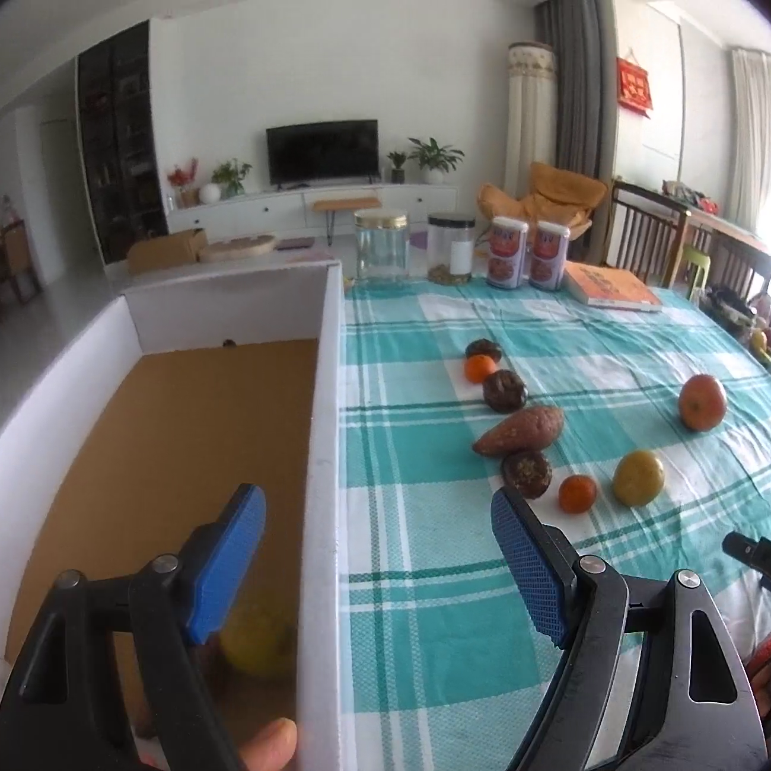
Prompt: Work out which of the dark round fruit seen at (503, 389) and the sweet potato seen at (536, 426) is closer to the camera.
Response: the sweet potato

Prompt: Work out which of the yellow fruit seen at (639, 475) and the book seen at (602, 287) is closer to the camera.
Response: the yellow fruit

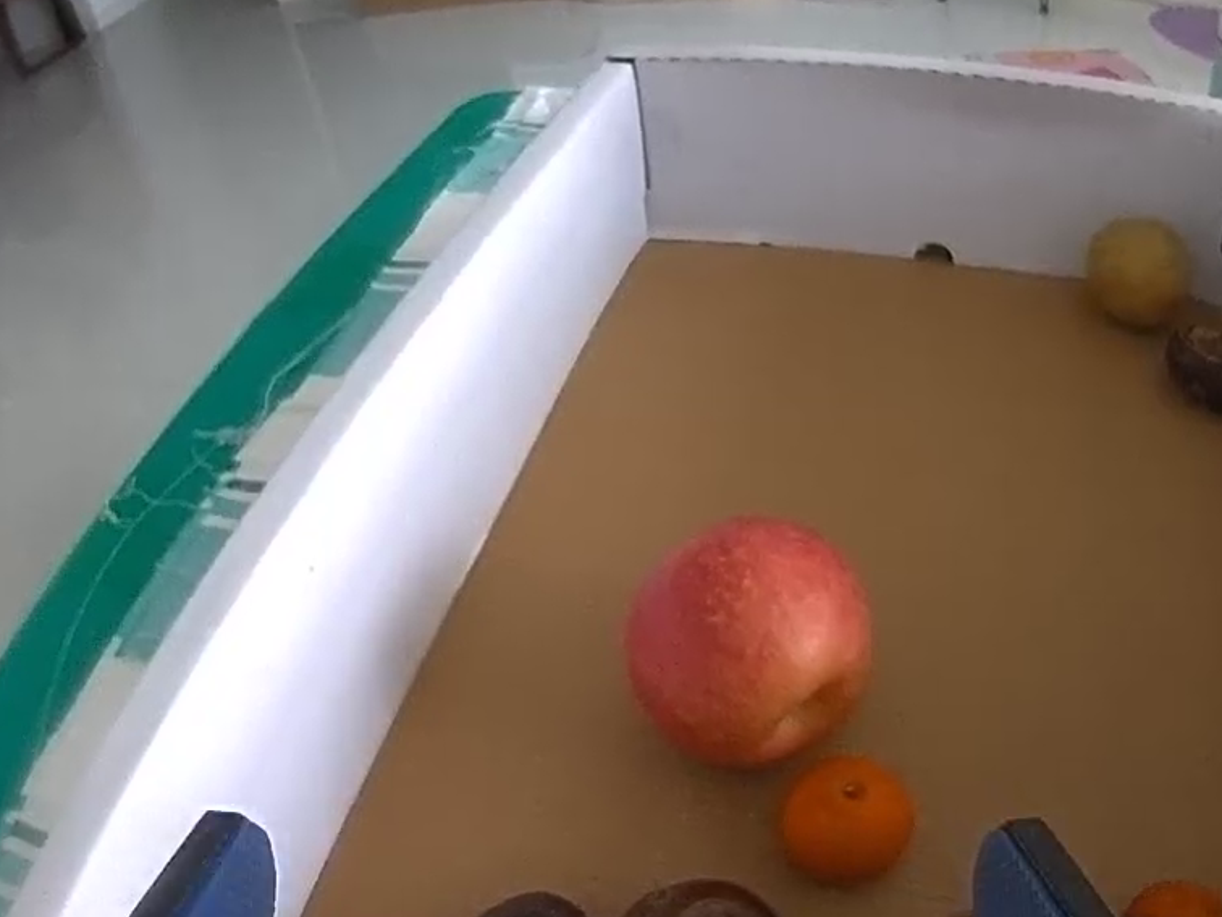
Prompt: Work out which of the small orange seen at (849, 815) and the yellow-green fruit seen at (1135, 261) is closer to the camera.
Response: the small orange

